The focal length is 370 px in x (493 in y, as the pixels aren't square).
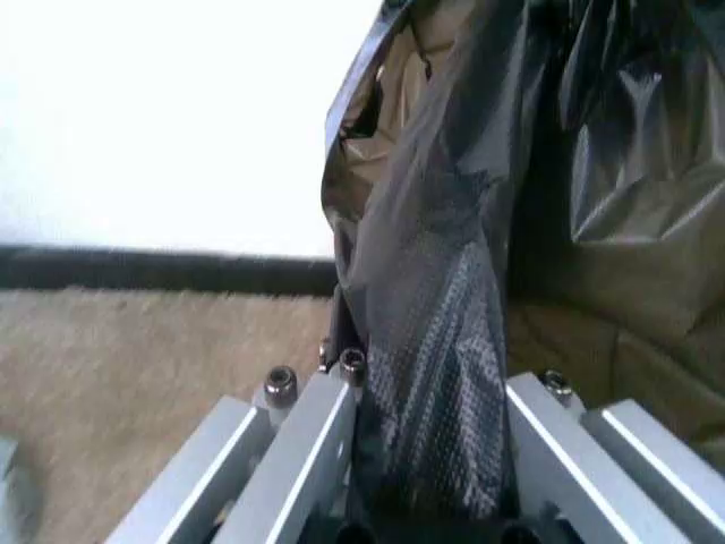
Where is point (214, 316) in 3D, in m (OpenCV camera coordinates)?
(-0.174, 0.036, 0.440)

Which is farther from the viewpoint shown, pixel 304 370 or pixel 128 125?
pixel 304 370

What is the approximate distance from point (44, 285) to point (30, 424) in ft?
0.415

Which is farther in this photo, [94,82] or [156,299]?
[156,299]

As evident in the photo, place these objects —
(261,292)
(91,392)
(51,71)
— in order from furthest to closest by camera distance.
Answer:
(261,292) > (91,392) > (51,71)

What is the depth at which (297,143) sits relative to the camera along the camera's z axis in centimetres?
35.8

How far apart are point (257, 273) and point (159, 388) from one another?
0.143 metres

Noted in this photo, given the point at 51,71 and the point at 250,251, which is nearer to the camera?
the point at 51,71

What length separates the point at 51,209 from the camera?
374mm

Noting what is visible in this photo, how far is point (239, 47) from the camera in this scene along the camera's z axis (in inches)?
11.68

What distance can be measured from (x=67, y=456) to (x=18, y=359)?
0.105 metres

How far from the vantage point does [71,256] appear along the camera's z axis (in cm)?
41.0

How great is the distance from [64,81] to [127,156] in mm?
64

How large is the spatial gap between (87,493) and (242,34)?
1.102 ft

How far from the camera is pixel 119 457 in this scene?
353 mm

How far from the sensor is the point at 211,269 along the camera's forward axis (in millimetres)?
444

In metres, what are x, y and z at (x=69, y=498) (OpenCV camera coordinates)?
(-0.262, 0.150, 0.327)

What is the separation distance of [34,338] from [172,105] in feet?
0.842

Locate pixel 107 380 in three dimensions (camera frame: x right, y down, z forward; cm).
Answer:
(-26.8, 8.3, 38.5)

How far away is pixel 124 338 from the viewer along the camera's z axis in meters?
0.409

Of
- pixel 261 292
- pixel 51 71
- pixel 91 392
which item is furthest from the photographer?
pixel 261 292

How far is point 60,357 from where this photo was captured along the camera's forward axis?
0.387 m

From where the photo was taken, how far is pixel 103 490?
33.6 cm
